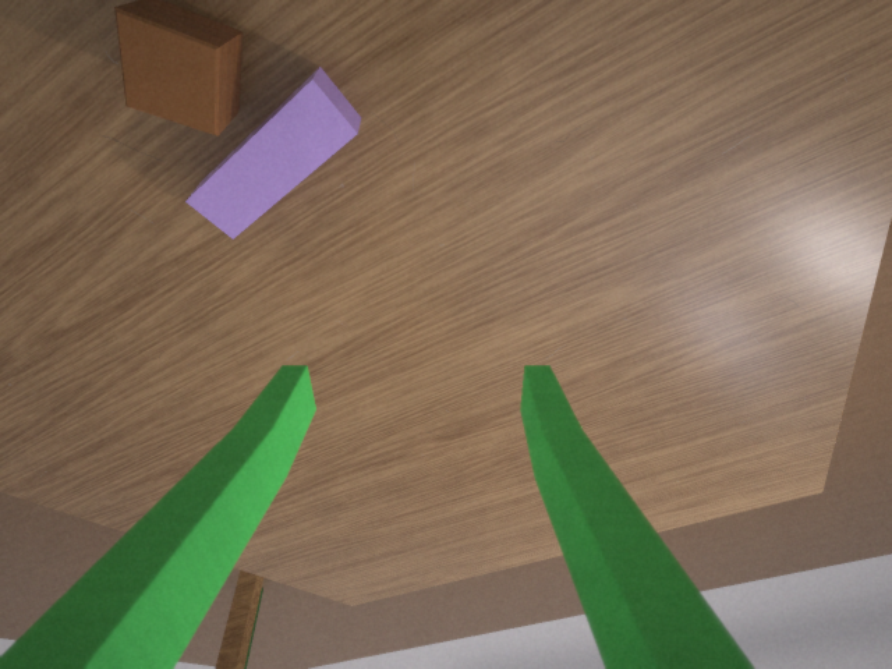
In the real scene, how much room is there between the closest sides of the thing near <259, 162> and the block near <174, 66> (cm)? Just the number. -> 0.9
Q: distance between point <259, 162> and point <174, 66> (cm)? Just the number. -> 4.4
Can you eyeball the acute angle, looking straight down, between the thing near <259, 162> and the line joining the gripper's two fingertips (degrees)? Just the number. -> 35
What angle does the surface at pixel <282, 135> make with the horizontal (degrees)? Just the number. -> 0
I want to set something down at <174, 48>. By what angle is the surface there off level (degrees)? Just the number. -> 0
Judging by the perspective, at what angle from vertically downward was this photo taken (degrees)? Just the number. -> 44
